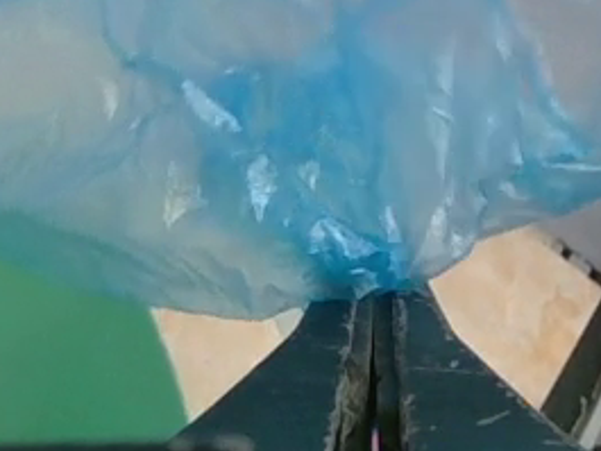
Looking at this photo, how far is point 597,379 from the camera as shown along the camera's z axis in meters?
0.758

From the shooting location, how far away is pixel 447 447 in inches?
3.17

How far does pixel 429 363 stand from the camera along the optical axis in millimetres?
105

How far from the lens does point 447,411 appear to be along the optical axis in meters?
0.089

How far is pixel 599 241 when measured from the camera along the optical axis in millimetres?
878

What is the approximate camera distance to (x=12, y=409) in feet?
1.323

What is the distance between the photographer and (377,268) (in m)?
0.143
